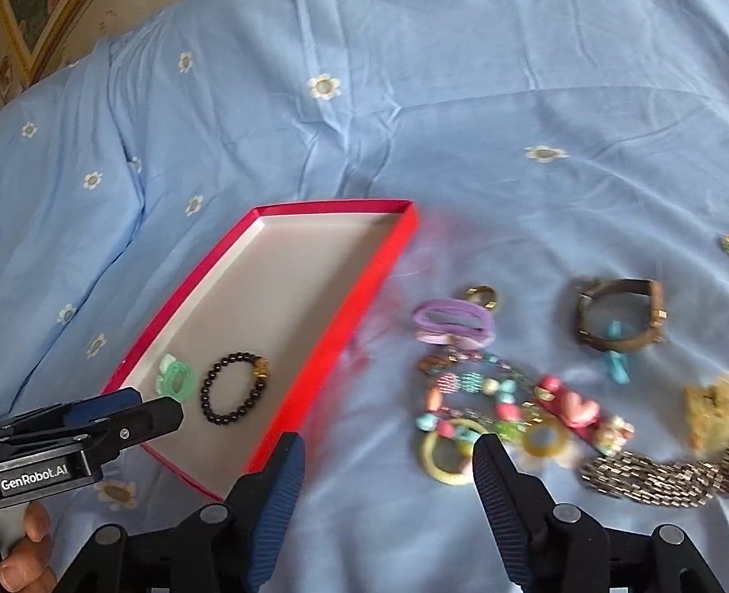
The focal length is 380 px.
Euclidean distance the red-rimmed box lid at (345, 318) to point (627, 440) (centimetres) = 19.1
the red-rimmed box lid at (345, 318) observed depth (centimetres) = 25.9
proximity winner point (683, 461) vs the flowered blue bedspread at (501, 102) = point (683, 461)
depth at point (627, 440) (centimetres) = 14.5
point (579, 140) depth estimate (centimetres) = 34.3
